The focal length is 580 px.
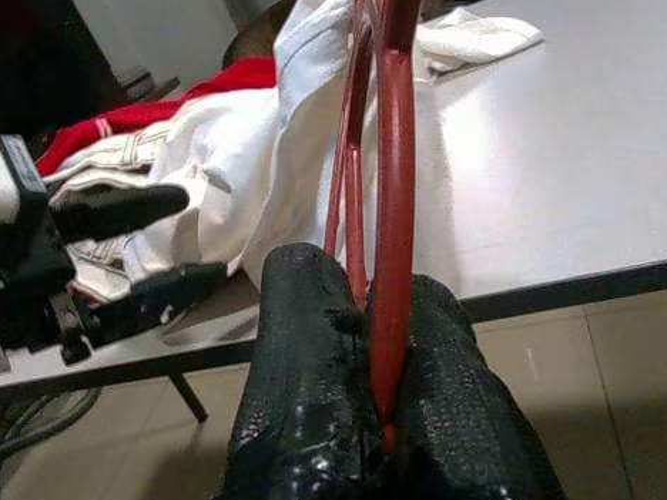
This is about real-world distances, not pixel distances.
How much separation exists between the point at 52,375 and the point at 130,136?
214mm

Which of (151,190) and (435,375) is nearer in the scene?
(435,375)

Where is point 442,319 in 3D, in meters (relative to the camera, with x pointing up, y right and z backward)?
(-0.009, 0.014, -0.073)

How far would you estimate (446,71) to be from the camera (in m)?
0.588

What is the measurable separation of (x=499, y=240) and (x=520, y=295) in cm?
4.5

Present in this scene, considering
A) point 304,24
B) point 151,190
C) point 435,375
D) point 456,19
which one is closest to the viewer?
point 435,375

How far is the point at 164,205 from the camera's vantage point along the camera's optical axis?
1.034 ft

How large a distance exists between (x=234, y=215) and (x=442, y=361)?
260 millimetres

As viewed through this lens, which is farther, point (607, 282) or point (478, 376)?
point (607, 282)

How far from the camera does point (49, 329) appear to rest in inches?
9.48

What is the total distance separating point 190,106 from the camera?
1.683 ft

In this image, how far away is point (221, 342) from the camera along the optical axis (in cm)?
30.9

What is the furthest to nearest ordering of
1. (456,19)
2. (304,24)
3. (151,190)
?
(456,19) → (151,190) → (304,24)

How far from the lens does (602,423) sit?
3.164 feet

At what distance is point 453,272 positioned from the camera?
0.287 meters

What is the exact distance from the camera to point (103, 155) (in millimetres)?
467

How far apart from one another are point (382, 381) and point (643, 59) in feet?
1.457

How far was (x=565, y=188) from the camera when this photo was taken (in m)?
0.314

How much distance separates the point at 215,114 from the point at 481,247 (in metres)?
0.223

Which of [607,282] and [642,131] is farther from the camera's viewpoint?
[642,131]

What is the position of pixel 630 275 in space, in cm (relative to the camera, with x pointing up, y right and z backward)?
(-1.1, 12.6, -24.6)

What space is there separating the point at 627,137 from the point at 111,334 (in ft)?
0.984

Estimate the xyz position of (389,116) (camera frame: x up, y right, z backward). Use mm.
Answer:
(16, 7, -70)
